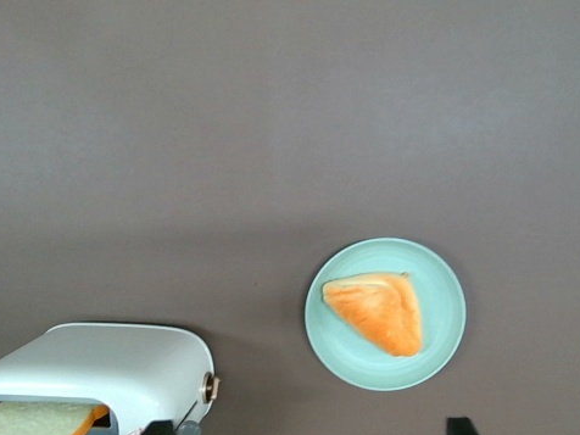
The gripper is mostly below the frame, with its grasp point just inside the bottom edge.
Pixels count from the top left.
alignment offset from the tool axis to the lever seen at column 188, row 428 - Left 6.4 inches, down 7.0 inches
TCP approach distance the lever seen at column 188, row 428 - 13.0 inches
